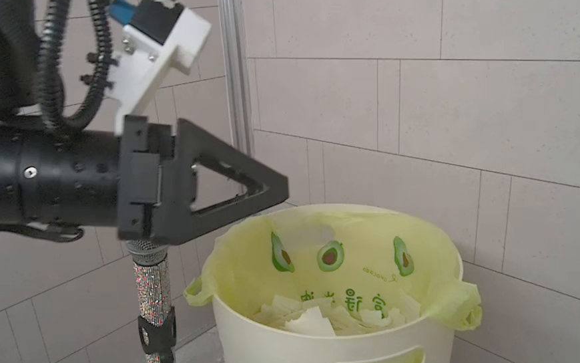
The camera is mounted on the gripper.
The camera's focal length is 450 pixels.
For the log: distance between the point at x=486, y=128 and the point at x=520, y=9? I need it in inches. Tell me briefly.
The actual distance between the point at x=486, y=128 and the point at x=520, y=9 is close to 5.1in.
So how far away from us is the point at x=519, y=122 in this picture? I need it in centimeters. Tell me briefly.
The point at x=519, y=122 has a depth from the camera of 54.4cm.
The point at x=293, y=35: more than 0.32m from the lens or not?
yes
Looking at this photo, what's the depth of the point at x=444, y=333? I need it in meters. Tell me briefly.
Measured from the camera, the point at x=444, y=333 is 0.392m away.
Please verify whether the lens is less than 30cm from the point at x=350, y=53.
no
